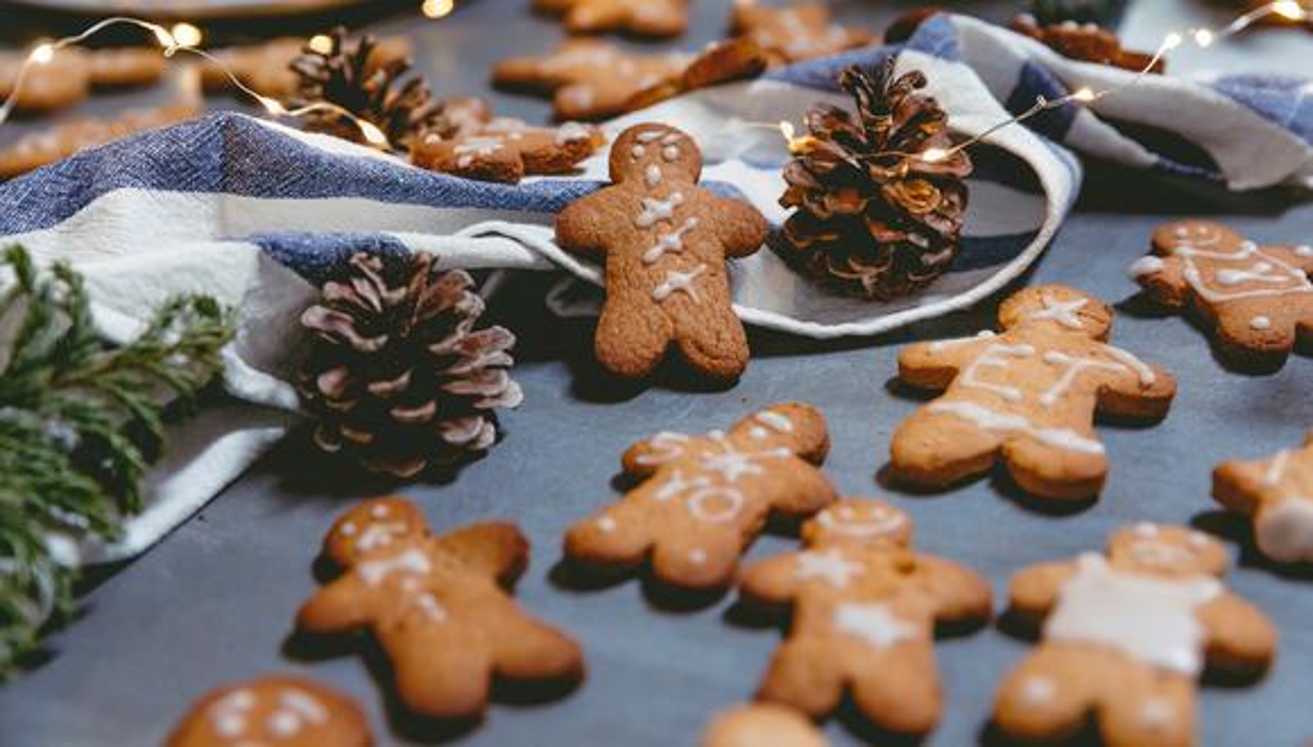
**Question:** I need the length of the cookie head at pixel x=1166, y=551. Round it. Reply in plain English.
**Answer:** 3 cm end to end.

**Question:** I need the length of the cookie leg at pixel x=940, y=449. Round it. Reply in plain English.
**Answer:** 3 cm end to end.

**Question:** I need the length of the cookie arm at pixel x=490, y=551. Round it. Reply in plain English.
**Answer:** 2 cm end to end.

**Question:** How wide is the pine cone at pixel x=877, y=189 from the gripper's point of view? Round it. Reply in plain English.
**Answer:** 5 cm or so.

